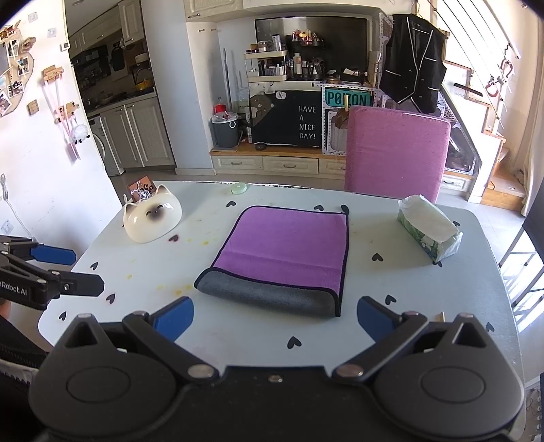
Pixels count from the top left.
How far does the point at <298, 129> lie from the point of view of this shot in cm? Spell it out. one hundred ninety-four centimetres
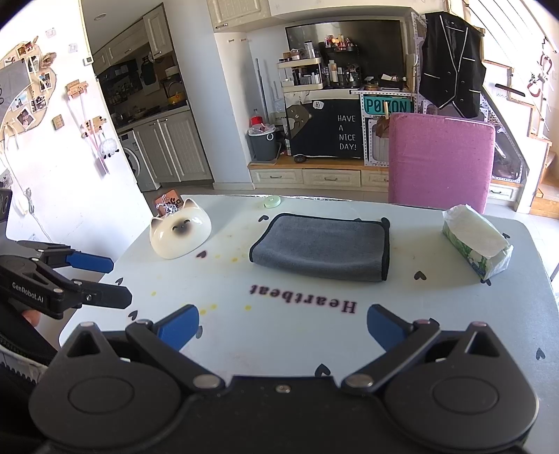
How far does the point at <369, 387> lie from the point of view of this shot in cm? Spell it out. five centimetres
